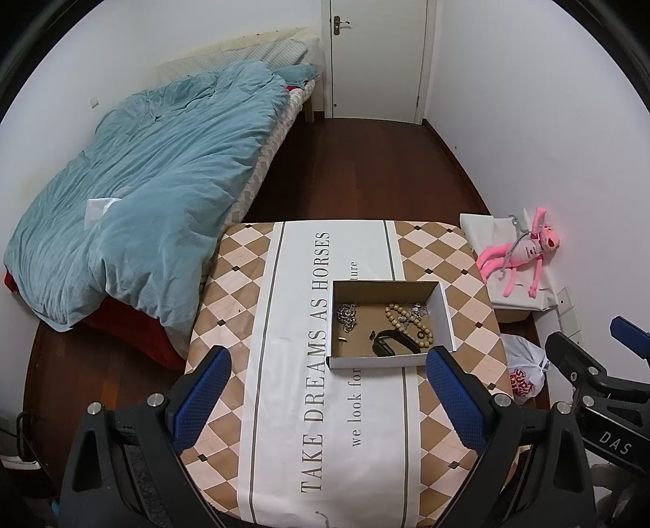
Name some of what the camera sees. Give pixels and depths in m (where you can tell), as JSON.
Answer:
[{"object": "table", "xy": [243, 284], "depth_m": 0.459}, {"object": "silver chain", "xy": [347, 314]}, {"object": "blue duvet", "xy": [154, 182], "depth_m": 0.407}, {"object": "black band", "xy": [392, 345]}, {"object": "wooden bead bracelet", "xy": [406, 320]}, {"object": "shallow cardboard box", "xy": [443, 312], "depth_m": 0.347}]

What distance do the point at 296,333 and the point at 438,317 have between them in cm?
23.3

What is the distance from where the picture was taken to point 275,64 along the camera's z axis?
1.38 meters

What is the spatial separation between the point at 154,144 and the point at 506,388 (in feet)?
4.10

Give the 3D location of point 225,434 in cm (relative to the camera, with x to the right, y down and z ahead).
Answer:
(-15.4, 24.1, 30.3)

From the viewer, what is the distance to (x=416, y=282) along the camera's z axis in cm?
37.2

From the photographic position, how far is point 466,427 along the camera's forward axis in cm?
6.9

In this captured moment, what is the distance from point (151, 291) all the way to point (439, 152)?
203.5 cm

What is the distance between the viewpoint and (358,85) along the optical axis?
171.0cm

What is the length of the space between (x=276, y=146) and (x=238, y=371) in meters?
0.82

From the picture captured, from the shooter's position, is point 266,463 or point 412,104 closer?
point 266,463

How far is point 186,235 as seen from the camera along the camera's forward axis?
15.80 inches

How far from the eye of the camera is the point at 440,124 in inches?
63.23

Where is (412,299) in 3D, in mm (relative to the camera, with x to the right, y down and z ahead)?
(148, 39, 414)

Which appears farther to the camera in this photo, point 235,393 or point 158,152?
point 158,152

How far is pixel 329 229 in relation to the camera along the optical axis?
0.54 m

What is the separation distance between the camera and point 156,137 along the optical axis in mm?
767

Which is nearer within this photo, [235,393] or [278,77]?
[235,393]
